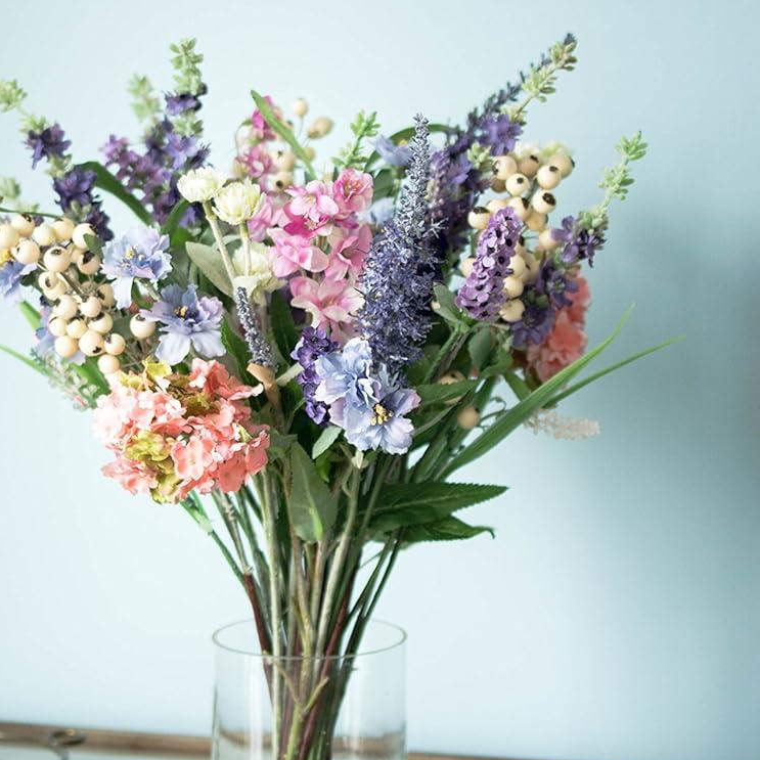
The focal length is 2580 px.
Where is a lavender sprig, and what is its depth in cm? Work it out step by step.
Pixel: (403, 265)
Opposite edges: (388, 366), (421, 115)
Span in the image = √((421 - 388)² + (366 - 115)²) = 253 px
Physical span ≈ 13.3 cm
Depth = focal length · physical span / span in the image = 2580 · 13.3 / 253 = 135.6 cm
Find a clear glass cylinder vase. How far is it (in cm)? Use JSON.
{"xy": [309, 756], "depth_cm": 146.6}
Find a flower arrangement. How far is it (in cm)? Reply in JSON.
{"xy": [305, 336], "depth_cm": 137.4}
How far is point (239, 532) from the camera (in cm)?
151.3
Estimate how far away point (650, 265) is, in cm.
167.1
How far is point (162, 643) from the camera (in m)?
1.787
